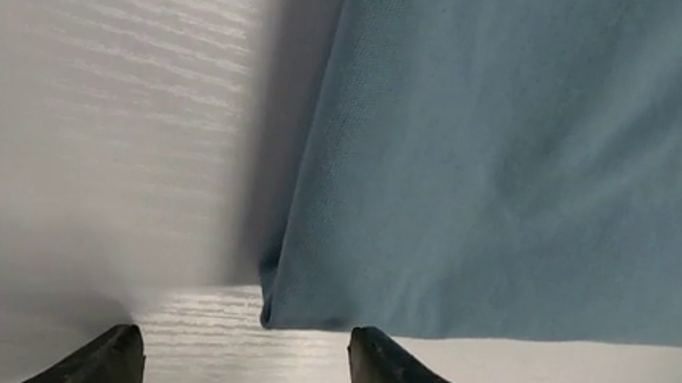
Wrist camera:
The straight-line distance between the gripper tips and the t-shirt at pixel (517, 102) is ninety millimetres.
